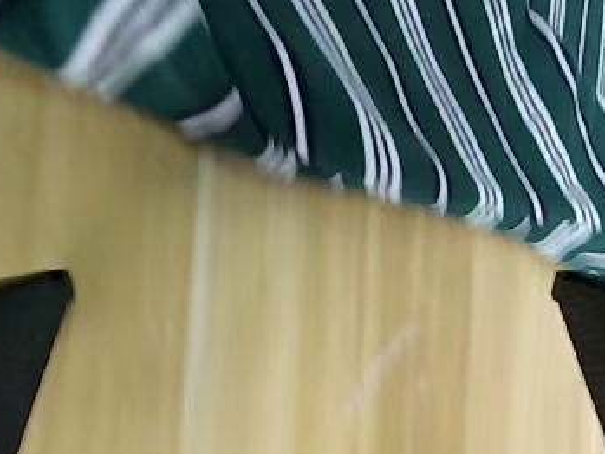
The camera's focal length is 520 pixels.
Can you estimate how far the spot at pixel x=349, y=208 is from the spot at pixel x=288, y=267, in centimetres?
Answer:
2.7 centimetres.
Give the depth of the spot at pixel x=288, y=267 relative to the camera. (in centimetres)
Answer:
14.3 centimetres.
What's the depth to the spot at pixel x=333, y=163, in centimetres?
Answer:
14.8 centimetres.
